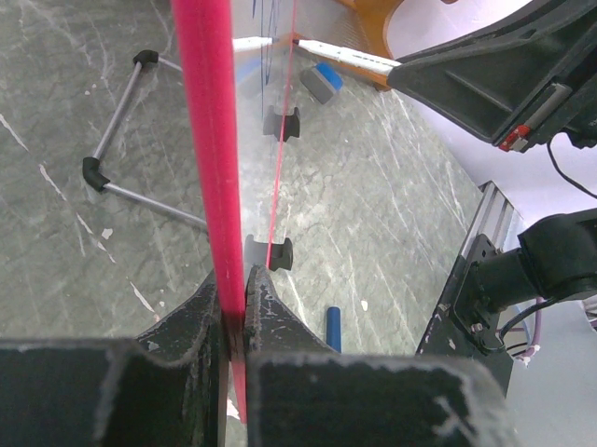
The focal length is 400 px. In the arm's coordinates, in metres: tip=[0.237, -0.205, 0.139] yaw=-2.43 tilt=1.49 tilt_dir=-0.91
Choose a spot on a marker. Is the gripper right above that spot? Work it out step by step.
Marker: at (354, 58)
Spot straight below the gripper: (129, 356)
Gap right in the image ≈ 0.075 m
Gap up in the image ≈ 0.179 m
Image right, in the arm's axes = (cos(yaw), sin(yaw)) = (cos(-2.43), sin(-2.43)) = (-0.757, -0.653)
Image up, in the arm's axes = (-sin(yaw), cos(yaw)) = (0.653, -0.757)
Move = gap right × image right + gap up × image up = 0.075 × (-0.757, -0.653) + 0.179 × (0.653, -0.757) = (0.060, -0.184) m
New position = tip + move = (0.237, -0.205) + (0.060, -0.184) = (0.297, -0.389) m
Distance to move = √(0.060² + (-0.184)²) = 0.194 m
Lined up (within 0.02 m)? 0.194 ≥ 0.02, so no
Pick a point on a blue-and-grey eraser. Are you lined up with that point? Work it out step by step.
Blue-and-grey eraser: at (321, 79)
Spot straight below the gripper: (129, 356)
Gap right in the image ≈ 0.162 m
Gap up in the image ≈ 0.355 m
Image right, in the arm's axes = (cos(yaw), sin(yaw)) = (cos(-2.43), sin(-2.43)) = (-0.757, -0.653)
Image up, in the arm's axes = (-sin(yaw), cos(yaw)) = (0.653, -0.757)
Move = gap right × image right + gap up × image up = 0.162 × (-0.757, -0.653) + 0.355 × (0.653, -0.757) = (0.109, -0.375) m
New position = tip + move = (0.237, -0.205) + (0.109, -0.375) = (0.346, -0.580) m
Distance to move = √(0.109² + (-0.375)²) = 0.391 m
Lined up (within 0.02 m)? 0.391 ≥ 0.02, so no
